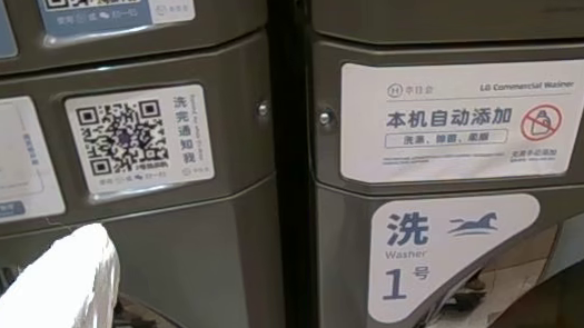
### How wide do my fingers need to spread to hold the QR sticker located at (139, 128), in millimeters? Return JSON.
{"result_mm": 99}

